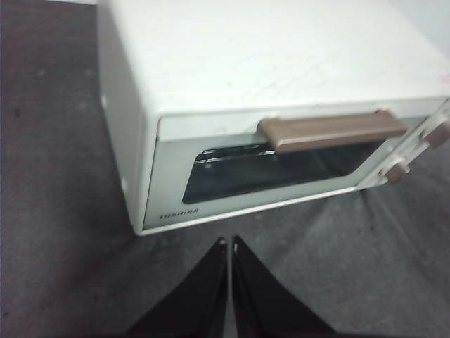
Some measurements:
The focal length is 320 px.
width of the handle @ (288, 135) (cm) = 2.4
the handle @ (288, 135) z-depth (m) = 0.225
